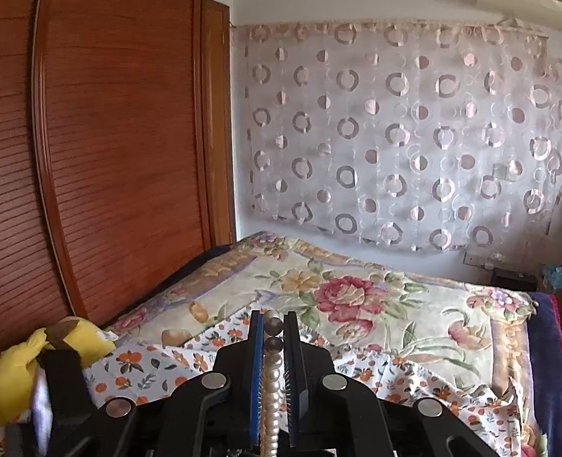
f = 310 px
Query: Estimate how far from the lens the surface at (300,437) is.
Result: About 0.065 meters.
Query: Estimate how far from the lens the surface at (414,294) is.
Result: About 1.087 meters.
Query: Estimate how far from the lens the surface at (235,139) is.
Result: About 2.298 meters.
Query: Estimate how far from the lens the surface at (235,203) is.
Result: About 2.484 meters.
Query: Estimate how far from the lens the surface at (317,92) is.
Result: About 1.902 meters.
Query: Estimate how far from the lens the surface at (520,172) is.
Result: About 1.416 meters.
